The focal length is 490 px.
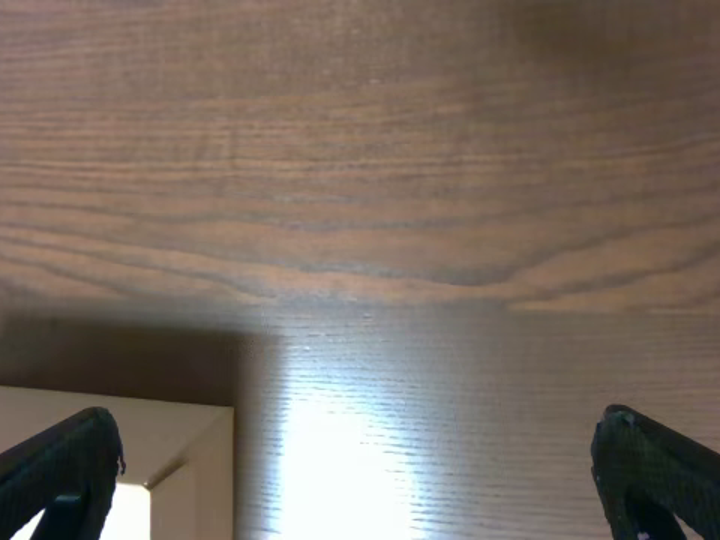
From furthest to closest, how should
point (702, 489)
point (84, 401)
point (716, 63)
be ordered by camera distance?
1. point (84, 401)
2. point (716, 63)
3. point (702, 489)

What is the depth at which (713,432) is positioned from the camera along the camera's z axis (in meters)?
0.274

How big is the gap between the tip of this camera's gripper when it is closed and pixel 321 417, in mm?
221

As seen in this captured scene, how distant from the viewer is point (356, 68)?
0.946 ft

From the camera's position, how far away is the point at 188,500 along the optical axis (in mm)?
256

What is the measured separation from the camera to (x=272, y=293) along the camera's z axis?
0.306 meters

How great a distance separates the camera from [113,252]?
320mm

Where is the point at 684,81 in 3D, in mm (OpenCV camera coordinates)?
(176, -102, 263)

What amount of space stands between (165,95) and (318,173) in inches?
4.42

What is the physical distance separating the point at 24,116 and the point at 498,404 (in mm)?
361

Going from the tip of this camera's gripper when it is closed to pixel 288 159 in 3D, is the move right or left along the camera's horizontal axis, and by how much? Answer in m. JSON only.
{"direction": "left", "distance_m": 0.042}

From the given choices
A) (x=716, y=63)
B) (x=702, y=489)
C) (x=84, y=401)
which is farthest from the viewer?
(x=84, y=401)

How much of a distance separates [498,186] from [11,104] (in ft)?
1.068

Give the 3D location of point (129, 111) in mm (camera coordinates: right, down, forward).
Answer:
(-149, -103, 311)

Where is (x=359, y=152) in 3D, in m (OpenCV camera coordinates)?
(0.000, -0.071, 0.292)

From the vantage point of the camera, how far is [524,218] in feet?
0.921

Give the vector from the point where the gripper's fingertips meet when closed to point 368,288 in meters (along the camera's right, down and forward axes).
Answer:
(0.007, -0.023, 0.202)

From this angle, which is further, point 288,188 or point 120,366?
point 120,366

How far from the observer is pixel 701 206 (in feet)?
0.874

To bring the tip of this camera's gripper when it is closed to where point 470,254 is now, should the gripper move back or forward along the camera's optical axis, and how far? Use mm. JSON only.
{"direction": "forward", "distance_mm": 192}

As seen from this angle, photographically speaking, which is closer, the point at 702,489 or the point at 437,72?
the point at 702,489

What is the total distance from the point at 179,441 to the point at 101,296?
0.125 metres

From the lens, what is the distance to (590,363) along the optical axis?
0.281 metres

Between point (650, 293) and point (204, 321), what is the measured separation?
0.876 ft

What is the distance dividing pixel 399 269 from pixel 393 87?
4.22 inches

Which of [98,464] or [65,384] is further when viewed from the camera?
[65,384]

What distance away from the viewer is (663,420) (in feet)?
0.910
